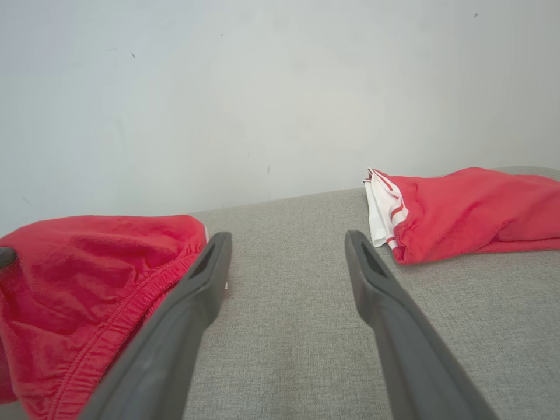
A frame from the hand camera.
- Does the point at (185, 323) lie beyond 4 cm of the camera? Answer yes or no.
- yes
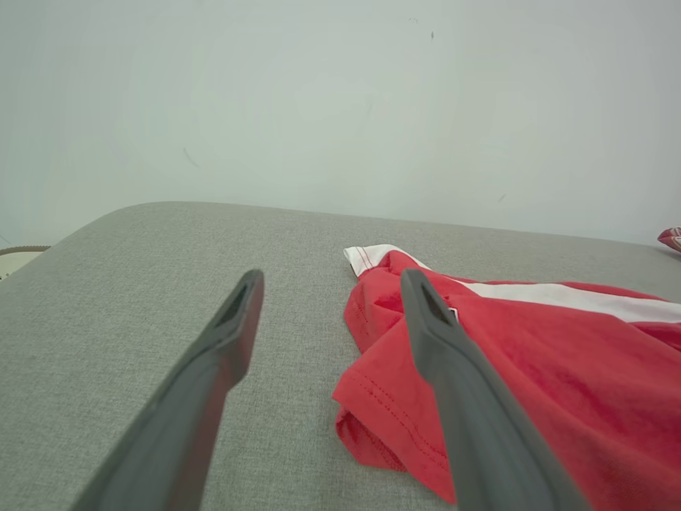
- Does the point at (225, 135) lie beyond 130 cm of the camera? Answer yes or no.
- no
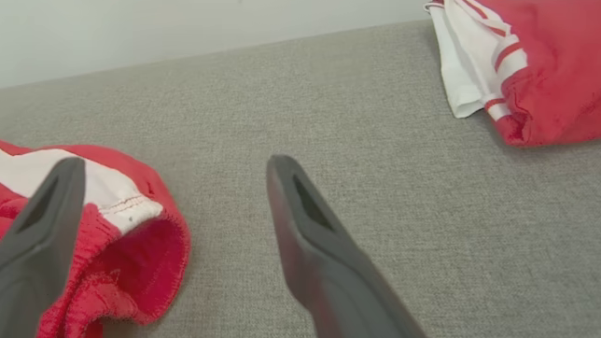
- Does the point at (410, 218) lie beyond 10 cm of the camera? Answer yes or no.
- yes
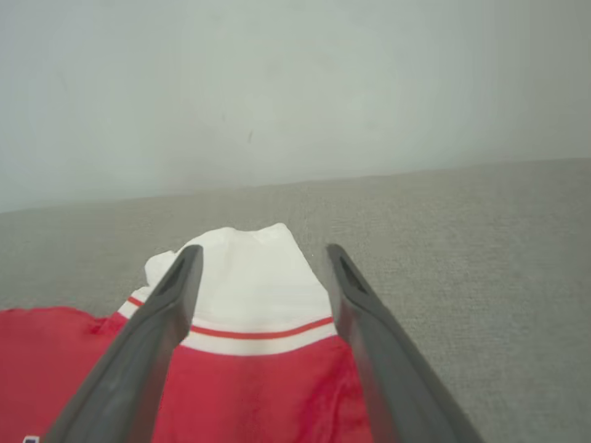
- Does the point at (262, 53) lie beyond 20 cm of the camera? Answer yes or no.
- yes
